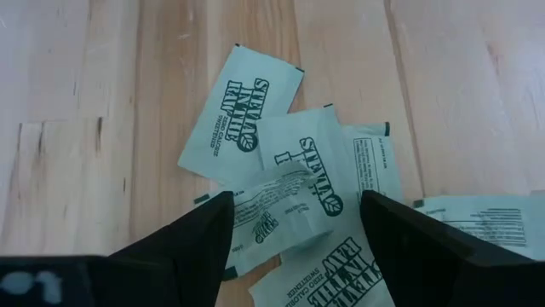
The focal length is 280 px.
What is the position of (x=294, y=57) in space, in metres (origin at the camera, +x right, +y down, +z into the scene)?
(0.009, -0.047, 0.130)

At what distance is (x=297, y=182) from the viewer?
0.114m

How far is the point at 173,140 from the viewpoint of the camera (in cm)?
12.3

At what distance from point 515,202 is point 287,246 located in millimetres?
95

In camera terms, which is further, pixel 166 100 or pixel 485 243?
pixel 166 100

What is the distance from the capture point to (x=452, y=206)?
11.2 centimetres

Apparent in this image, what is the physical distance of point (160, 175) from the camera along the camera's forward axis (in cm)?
12.0

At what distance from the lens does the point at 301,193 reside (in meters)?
0.113

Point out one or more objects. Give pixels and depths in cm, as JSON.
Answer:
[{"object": "crumpled packet", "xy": [281, 205], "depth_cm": 11.3}]

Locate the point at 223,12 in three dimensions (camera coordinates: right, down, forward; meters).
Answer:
(-0.026, -0.073, 0.138)

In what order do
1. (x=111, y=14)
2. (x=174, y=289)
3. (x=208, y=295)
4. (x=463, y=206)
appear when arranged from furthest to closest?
(x=111, y=14) > (x=463, y=206) > (x=208, y=295) > (x=174, y=289)

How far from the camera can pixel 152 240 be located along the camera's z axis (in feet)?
0.220

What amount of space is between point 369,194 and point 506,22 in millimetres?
113

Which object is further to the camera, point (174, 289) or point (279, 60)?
point (279, 60)

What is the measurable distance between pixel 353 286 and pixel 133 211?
0.095 m

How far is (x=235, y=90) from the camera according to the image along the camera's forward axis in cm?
12.6

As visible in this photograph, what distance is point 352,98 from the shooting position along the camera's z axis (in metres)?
0.124
